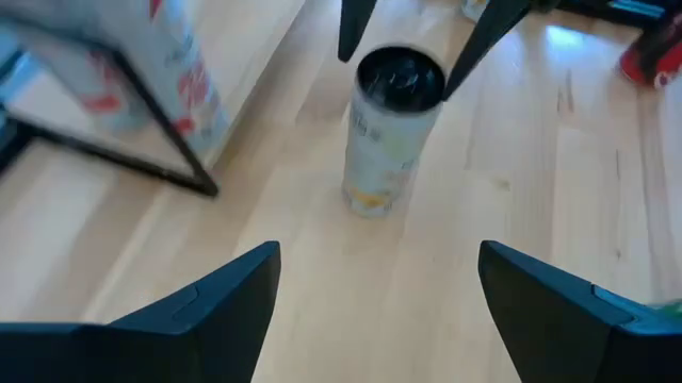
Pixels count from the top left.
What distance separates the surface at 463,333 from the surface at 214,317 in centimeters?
Roughly 27.4 centimetres in a straight line.
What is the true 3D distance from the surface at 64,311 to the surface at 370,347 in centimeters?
25.4 centimetres
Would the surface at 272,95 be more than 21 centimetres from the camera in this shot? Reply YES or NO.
YES
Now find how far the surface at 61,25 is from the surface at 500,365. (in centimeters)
About 36.9 centimetres apart.
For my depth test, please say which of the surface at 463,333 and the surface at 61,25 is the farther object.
It's the surface at 463,333.
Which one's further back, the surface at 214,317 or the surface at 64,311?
The surface at 64,311 is the more distant one.
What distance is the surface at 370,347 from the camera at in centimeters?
Looks like 28.2 centimetres.
